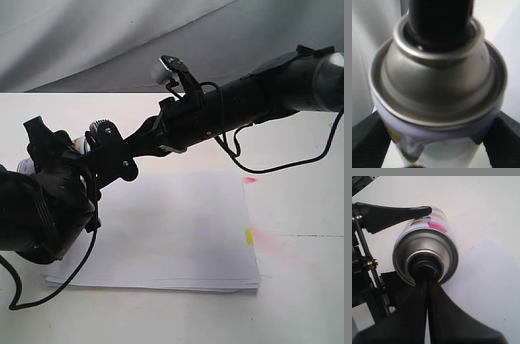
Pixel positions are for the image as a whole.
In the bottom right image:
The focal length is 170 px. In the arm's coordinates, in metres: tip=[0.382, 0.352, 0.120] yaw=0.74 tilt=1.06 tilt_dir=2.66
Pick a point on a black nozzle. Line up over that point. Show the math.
Black nozzle: at (425, 267)
Where the gripper would land: (480, 334)
Offset right in the image ≈ 0.000 m
Offset up in the image ≈ 0.024 m
Image right, in the arm's axes = (cos(yaw), sin(yaw)) = (cos(0.74), sin(0.74)) = (0.738, 0.674)
Image up, in the arm's axes = (-sin(yaw), cos(yaw)) = (-0.674, 0.738)
Move = offset right * image right + offset up * image up = 0.000 * (0.738, 0.674) + 0.024 * (-0.674, 0.738) = (-0.016, 0.018) m
New position = tip + move = (0.382, 0.352) + (-0.016, 0.018) = (0.366, 0.370) m
Distance to move = sqrt((-0.016)^2 + 0.018^2) = 0.024 m
Lined up before moving (within 0.02 m)? 0.024 >= 0.02, so no
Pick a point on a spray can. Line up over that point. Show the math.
Spray can: at (429, 243)
Where the gripper would land: (480, 334)
Offset right in the image ≈ 0.005 m (as if seen from straight overhead; perspective puts the point's pixel left of the landing spot)
Offset up in the image ≈ 0.046 m
Image right, in the arm's axes = (cos(yaw), sin(yaw)) = (cos(0.74), sin(0.74)) = (0.738, 0.674)
Image up, in the arm's axes = (-sin(yaw), cos(yaw)) = (-0.674, 0.738)
Move = offset right * image right + offset up * image up = 0.005 * (0.738, 0.674) + 0.046 * (-0.674, 0.738) = (-0.027, 0.037) m
New position = tip + move = (0.382, 0.352) + (-0.027, 0.037) = (0.355, 0.389) m
Distance to move = sqrt((-0.027)^2 + 0.037^2) = 0.046 m
Lined up before moving (within 0.02 m)? 0.046 >= 0.02, so no
